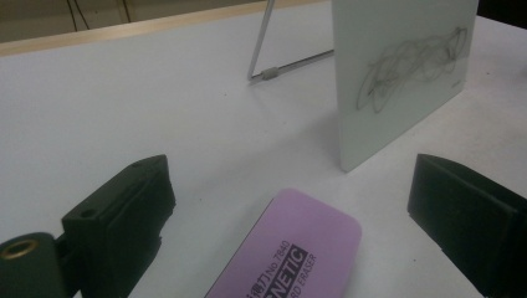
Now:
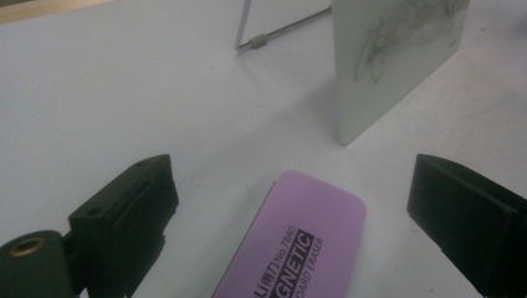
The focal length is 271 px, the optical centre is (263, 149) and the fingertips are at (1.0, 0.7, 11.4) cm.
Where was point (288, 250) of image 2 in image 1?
[280, 263]
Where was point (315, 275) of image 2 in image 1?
[305, 290]
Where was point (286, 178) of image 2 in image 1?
[284, 195]
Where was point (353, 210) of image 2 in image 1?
[349, 230]
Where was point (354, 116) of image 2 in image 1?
[356, 144]
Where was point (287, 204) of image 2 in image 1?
[283, 219]
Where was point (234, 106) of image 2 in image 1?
[241, 129]
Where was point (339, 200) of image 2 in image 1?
[335, 220]
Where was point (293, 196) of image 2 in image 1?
[290, 213]
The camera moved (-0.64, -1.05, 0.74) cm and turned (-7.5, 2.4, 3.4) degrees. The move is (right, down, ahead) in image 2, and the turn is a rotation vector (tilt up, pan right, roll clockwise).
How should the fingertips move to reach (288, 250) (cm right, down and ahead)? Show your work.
Match in image 1: (280, 263)
Lens distortion: small
With the camera's turn undone = (280, 263) rotated by (7.5, -2.4, -3.4) degrees = (274, 222)
Disparity in y = 222 - 250 = -28 px
Pixels from centre = 222 - 149 = 73 px
Depth = (focal length × move down - pixels from centre × move ahead) / disparity = (271 × (-1.05) - 73 × 0.74) / (-28) = (-284.55 - 54.02) / (-28) = -338.57 / (-28) = 12.1 cm
Right of the camera = (x - centre x) × depth / focal length = (288 - 263) × 12.1 / 271 = 1.1 cm
Down from the camera = (y - centre y) × depth / focal length = (250 - 149) × 12.1 / 271 = 4.5 cm
Offset = (right, down, depth) - fingertips = (1.1, 4.5, 12.1) - (1.0, 0.7, 11.4) = (0.1, 3.8, 0.7) cm
Between the fingers? no
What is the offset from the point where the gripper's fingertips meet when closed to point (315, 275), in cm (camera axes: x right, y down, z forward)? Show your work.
Match in image 1: (305, 290)
Lens distortion: small
With the camera's turn undone = (305, 290) rotated by (7.5, -2.4, -3.4) degrees = (298, 245)
Disparity in y = 245 - 275 = -30 px
Pixels from centre = 245 - 149 = 96 px
Depth = (focal length × move down - pixels from centre × move ahead) / disparity = (271 × (-1.05) - 96 × 0.74) / (-30) = (-284.55 - 71.04) / (-30) = -355.59 / (-30) = 11.9 cm
Right of the camera = (x - centre x) × depth / focal length = (315 - 263) × 11.9 / 271 = 2.3 cm
Down from the camera = (y - centre y) × depth / focal length = (275 - 149) × 11.9 / 271 = 5.5 cm
Offset = (right, down, depth) - fingertips = (2.3, 5.5, 11.9) - (1.0, 0.7, 11.4) = (1.3, 4.8, 0.5) cm
Between the fingers? no
